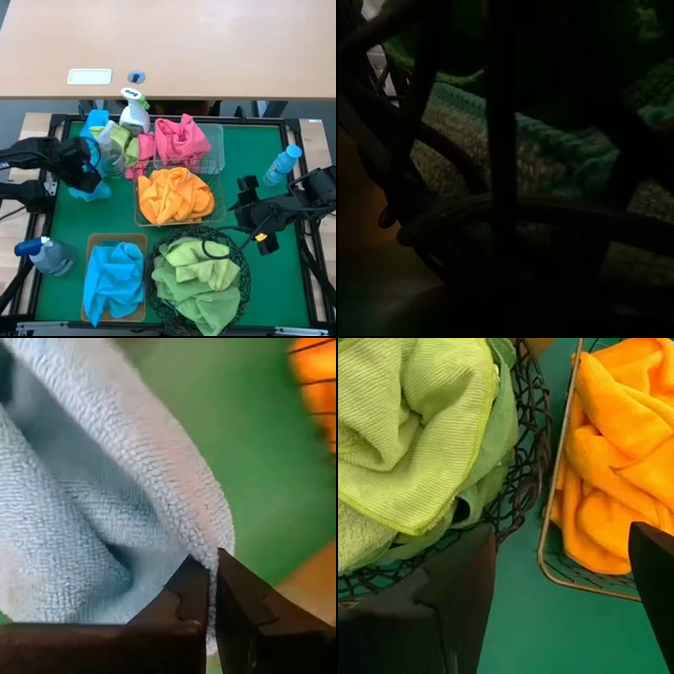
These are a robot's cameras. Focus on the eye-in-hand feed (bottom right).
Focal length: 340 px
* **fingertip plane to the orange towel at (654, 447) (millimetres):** 191
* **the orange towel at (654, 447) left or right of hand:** right
